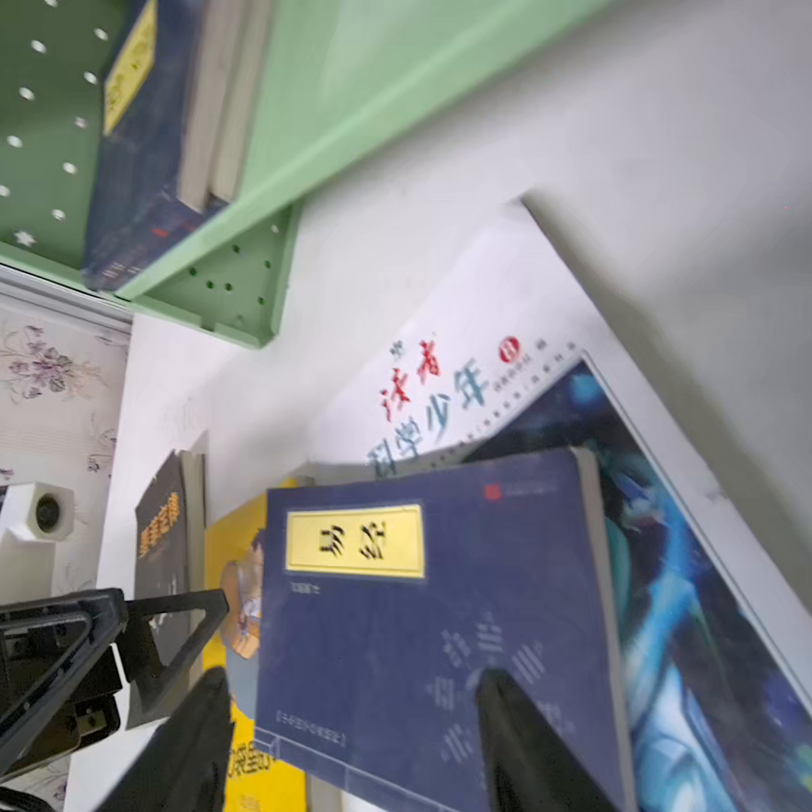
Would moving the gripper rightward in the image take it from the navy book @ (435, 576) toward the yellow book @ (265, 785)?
no
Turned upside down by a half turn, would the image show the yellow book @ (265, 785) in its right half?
yes
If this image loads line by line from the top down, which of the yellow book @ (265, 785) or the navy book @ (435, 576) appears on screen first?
the navy book
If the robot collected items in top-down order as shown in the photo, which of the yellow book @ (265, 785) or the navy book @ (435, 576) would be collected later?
the yellow book
